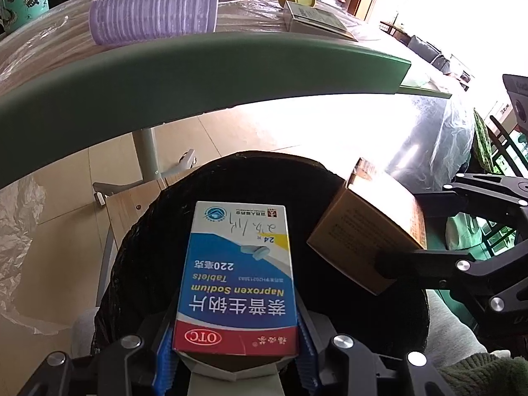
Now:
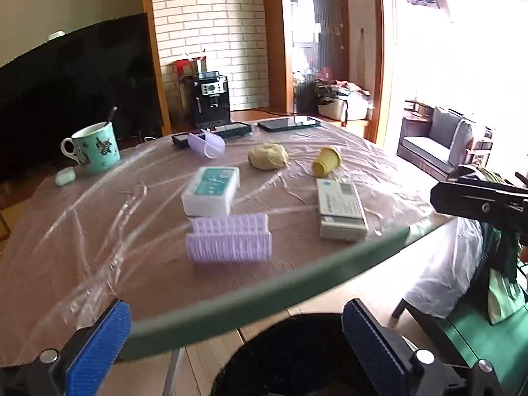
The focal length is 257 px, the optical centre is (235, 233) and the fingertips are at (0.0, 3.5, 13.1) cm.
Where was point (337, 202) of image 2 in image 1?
[314, 15]
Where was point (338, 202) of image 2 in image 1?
[314, 15]
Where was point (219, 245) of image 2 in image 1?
[137, 8]
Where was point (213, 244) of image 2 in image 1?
[128, 7]
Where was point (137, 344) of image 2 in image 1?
out of view
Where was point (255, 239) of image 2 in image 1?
out of view
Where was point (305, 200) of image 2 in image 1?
[269, 16]
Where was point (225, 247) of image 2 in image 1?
[145, 11]
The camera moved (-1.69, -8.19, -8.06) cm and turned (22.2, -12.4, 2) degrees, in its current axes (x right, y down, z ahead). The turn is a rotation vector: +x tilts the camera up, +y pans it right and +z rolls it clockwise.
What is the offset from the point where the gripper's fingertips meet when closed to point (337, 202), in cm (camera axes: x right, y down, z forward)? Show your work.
In image 1: (314, 15)
Lens distortion: too large to triangulate
Depth by eye ~ 26.6 cm
Right of the camera ~ 11.3 cm
Down from the camera ~ -3.4 cm
From the fingertips = (right, down, depth) - fingertips = (11.3, -3.4, 26.6) - (0.0, 3.5, 13.1) = (11.3, -6.9, 13.5) cm
Between the fingers? no
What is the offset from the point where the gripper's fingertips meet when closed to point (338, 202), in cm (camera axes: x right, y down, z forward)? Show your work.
In image 1: (314, 15)
Lens distortion: too large to triangulate
Depth by eye ~ 26.6 cm
Right of the camera ~ 11.3 cm
Down from the camera ~ -3.4 cm
From the fingertips = (right, down, depth) - fingertips = (11.3, -3.4, 26.6) - (0.0, 3.5, 13.1) = (11.3, -6.9, 13.5) cm
Between the fingers? no
